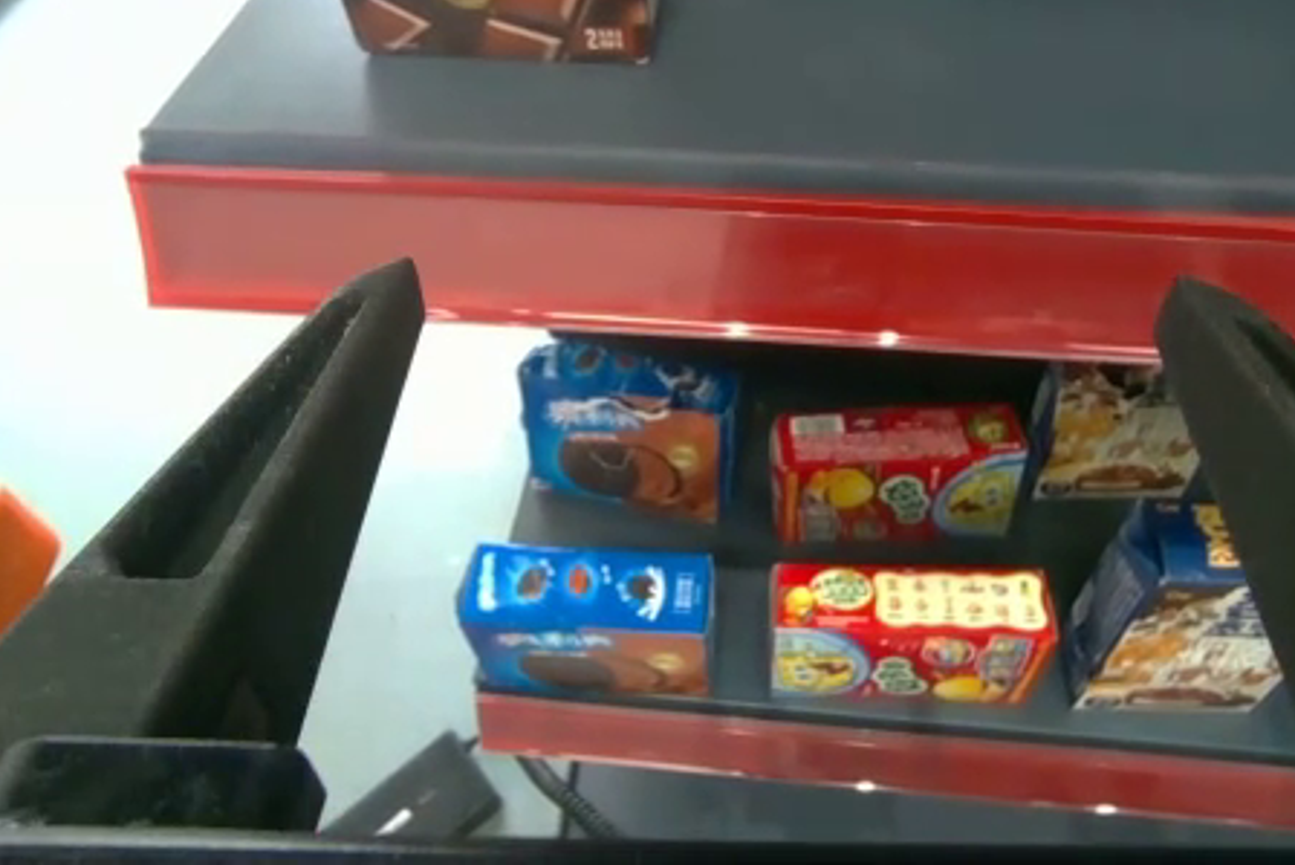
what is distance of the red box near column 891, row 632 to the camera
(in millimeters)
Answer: The red box near column 891, row 632 sits 492 mm from the camera.
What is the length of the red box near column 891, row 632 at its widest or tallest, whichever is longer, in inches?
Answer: Lengthwise, the red box near column 891, row 632 comes in at around 5.7 in.
